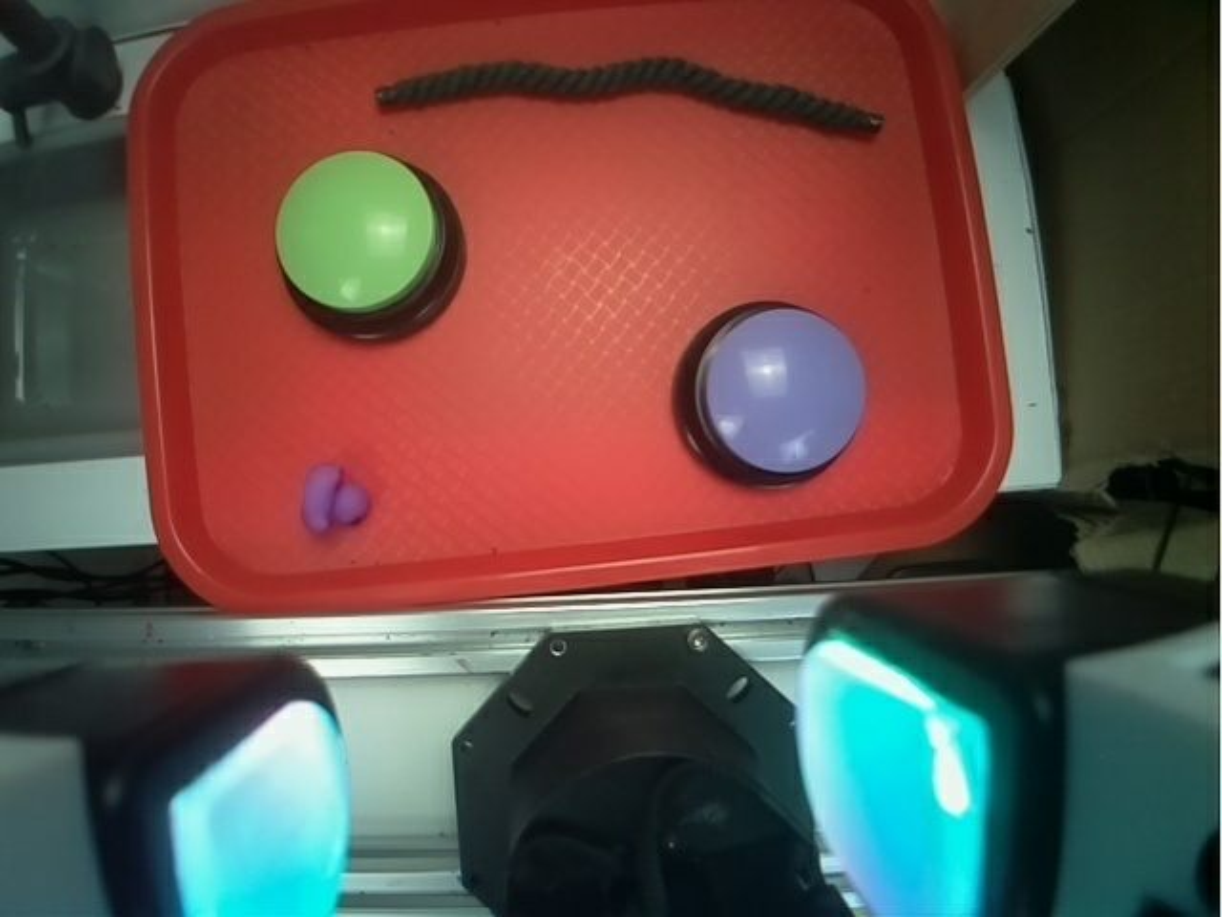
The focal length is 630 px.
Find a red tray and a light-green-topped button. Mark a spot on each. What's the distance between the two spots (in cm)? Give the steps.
Red tray: pixel (554, 554), depth ≈ 28.8 cm
Light-green-topped button: pixel (363, 235), depth ≈ 26.4 cm
Offset across the image ≈ 16.0 cm
Depth offset = 28.8 − 26.4 = 2.4 cm
Straight-line distance = √(offset across the image² + depth offset²) = √(16.0² + 2.4²) = 16.2 cm
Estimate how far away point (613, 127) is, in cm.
29.8
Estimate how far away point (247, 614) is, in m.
0.28
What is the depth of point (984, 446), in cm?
28.9
